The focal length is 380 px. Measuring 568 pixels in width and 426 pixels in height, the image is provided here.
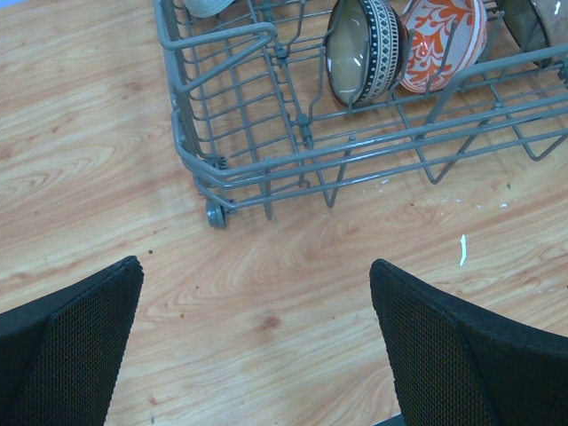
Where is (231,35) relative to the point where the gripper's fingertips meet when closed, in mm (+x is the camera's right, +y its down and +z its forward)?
(-18, -119, 64)

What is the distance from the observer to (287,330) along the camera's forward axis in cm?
36.9

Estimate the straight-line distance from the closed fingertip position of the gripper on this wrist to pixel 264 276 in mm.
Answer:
247

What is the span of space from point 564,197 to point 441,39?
0.699 ft

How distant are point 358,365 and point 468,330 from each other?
298 millimetres

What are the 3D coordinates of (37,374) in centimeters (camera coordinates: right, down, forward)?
(-5.2, 3.5, 7.7)

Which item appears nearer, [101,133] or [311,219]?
[311,219]

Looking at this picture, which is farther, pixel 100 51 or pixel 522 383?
pixel 100 51

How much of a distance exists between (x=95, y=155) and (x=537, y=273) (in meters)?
0.500

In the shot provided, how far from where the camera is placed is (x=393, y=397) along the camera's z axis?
347mm

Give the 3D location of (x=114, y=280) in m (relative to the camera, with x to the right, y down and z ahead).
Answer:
(-0.054, 0.021, 0.119)

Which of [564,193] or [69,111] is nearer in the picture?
[564,193]

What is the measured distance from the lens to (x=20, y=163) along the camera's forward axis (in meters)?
0.446

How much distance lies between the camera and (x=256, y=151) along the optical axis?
17.74 inches

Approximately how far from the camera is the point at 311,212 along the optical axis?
420 mm

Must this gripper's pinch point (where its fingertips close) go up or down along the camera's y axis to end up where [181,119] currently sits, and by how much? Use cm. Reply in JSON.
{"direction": "up", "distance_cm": 9.1}

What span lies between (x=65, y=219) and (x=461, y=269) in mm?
428

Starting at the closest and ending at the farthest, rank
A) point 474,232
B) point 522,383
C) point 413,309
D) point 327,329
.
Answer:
point 522,383, point 413,309, point 327,329, point 474,232

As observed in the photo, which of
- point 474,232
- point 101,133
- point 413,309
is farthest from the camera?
point 101,133

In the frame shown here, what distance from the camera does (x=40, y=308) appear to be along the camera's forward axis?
8.9 cm

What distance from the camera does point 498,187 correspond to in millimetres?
432

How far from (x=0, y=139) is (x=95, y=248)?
8.37 inches

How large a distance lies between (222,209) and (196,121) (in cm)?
14.6

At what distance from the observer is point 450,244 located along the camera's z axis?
15.95 inches

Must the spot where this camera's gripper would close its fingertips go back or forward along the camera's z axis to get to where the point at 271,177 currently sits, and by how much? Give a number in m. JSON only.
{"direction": "forward", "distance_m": 0.149}

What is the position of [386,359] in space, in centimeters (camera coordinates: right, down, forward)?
(9.4, 13.6, 36.0)

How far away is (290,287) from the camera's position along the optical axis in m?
0.386
